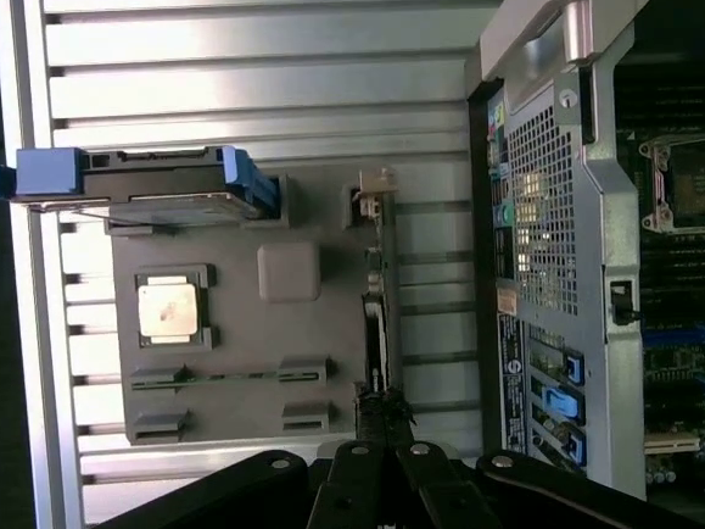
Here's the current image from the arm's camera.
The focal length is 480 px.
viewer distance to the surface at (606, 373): 21.2 cm
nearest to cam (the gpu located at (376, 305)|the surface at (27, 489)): the gpu located at (376, 305)
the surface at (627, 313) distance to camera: 20.9 cm
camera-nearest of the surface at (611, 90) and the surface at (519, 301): the surface at (611, 90)
